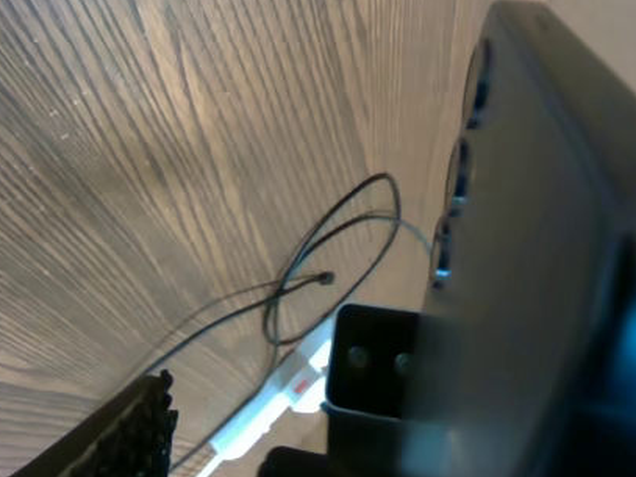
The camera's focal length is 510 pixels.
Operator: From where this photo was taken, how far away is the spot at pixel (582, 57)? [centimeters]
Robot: 6.8cm
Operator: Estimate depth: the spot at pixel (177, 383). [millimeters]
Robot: 436mm
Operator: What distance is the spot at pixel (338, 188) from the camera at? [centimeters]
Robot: 42.6cm
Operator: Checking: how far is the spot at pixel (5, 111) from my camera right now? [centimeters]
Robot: 19.1cm
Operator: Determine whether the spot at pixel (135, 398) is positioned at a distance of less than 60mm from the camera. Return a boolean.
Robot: False
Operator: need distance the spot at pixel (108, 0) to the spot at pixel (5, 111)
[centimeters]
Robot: 5.9cm
